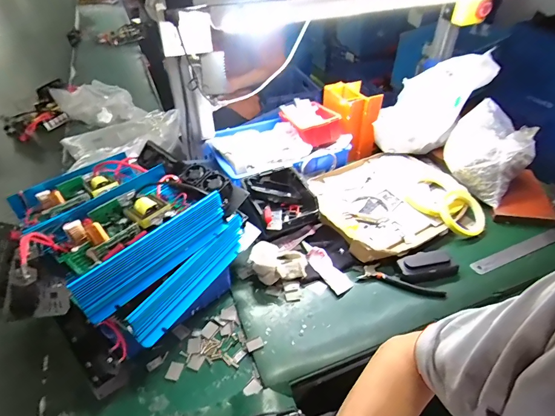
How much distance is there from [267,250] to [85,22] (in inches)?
80.17

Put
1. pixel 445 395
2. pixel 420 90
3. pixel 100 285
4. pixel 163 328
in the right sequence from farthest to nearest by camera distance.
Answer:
pixel 420 90, pixel 163 328, pixel 100 285, pixel 445 395

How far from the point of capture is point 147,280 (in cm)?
44.9

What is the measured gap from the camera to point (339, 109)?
810 mm

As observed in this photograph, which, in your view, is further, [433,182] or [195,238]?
[433,182]

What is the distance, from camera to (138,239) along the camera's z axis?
1.492 ft

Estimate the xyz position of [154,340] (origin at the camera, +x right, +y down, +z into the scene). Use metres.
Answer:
(-0.158, 0.171, 0.450)

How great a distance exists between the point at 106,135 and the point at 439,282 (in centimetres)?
84.3

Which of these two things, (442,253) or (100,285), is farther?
(442,253)

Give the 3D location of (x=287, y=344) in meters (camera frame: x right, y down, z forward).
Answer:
(0.015, 0.202, 0.519)

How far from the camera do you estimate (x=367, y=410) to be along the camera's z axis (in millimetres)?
342

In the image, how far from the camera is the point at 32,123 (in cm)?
100.1

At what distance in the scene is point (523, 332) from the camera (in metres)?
0.25

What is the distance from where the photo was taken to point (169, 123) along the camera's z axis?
743mm

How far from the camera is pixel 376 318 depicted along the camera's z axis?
55.0cm

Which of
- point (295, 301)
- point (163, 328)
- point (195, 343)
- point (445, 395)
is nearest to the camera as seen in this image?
point (445, 395)

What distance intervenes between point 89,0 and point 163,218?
100.18 inches

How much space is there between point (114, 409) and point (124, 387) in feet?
0.09

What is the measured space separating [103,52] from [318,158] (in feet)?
5.04

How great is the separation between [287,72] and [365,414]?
194.3cm

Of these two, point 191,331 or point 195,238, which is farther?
point 191,331

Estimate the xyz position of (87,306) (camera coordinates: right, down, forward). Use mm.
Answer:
(-216, 112, 397)

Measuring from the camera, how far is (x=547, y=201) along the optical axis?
679 millimetres
